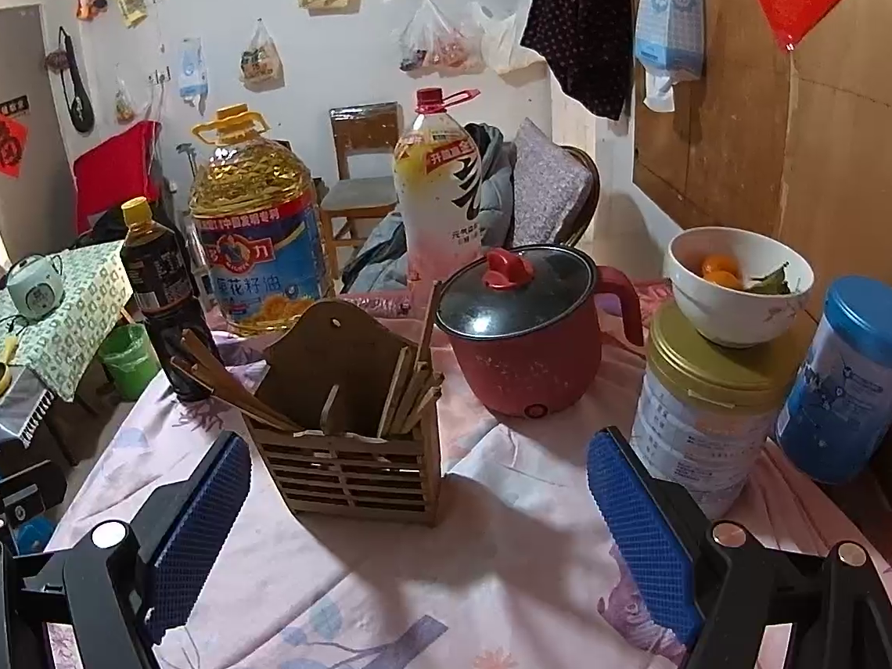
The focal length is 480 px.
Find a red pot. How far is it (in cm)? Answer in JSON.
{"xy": [516, 315], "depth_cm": 42.8}
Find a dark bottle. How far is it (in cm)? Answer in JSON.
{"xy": [151, 255], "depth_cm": 48.5}
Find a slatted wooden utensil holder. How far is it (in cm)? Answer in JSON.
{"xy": [325, 470], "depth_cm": 37.6}
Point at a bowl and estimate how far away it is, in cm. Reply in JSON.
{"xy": [733, 318], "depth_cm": 26.5}
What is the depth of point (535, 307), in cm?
42.9
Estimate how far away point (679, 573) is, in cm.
7.2
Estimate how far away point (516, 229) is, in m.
1.099
